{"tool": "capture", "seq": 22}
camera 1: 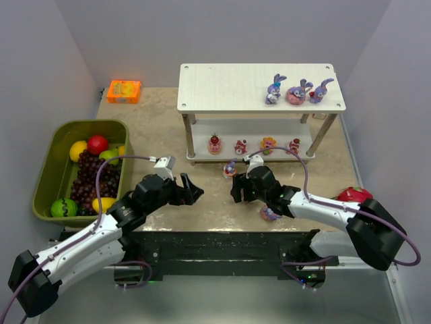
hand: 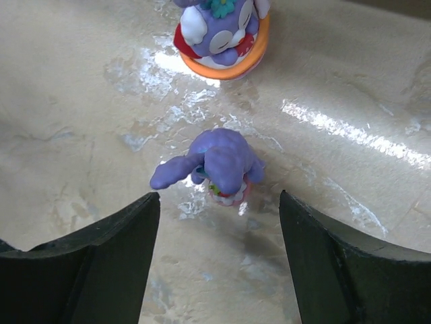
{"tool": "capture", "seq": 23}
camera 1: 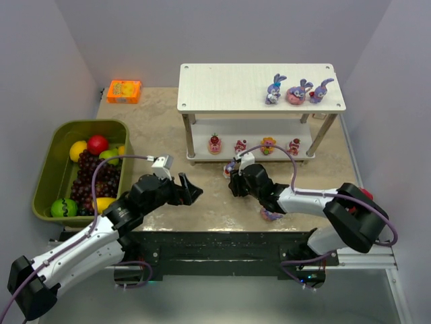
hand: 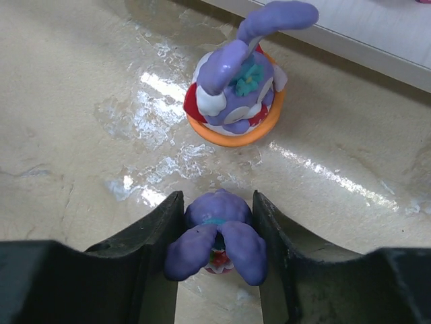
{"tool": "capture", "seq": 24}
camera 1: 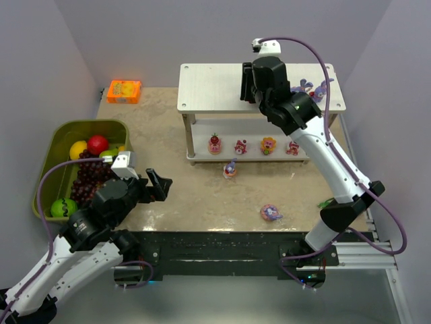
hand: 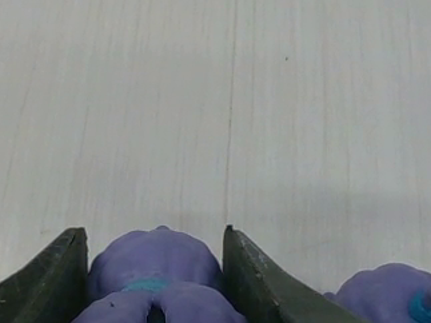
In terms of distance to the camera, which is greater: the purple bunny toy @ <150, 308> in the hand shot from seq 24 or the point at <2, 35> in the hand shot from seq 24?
the point at <2, 35> in the hand shot from seq 24
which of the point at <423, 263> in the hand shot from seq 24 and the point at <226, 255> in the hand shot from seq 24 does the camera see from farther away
the point at <423, 263> in the hand shot from seq 24
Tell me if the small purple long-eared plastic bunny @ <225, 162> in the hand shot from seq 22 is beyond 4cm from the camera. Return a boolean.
true
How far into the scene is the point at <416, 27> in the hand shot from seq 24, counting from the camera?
21.8cm
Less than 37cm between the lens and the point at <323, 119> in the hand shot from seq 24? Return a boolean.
true
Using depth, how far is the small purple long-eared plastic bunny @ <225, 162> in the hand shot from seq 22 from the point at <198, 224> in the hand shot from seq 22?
10.4cm
